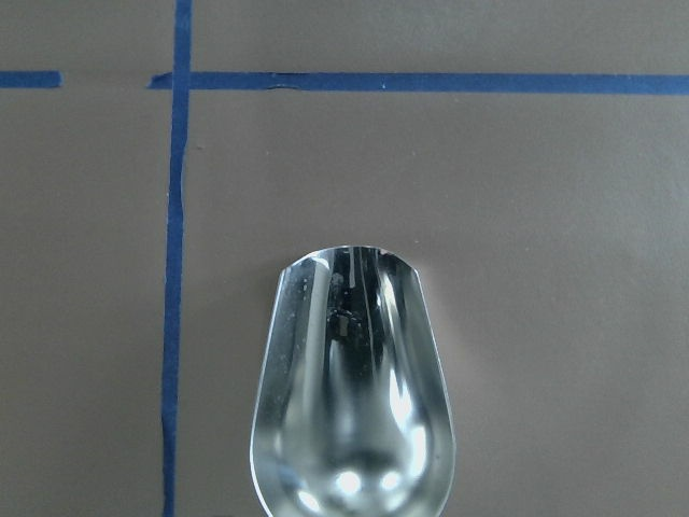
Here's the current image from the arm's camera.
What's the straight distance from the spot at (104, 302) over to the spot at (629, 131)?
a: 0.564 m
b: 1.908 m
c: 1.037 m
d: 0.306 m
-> d
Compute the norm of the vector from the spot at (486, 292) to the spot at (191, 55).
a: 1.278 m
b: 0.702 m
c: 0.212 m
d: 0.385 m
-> c
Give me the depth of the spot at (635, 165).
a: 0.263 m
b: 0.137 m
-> a
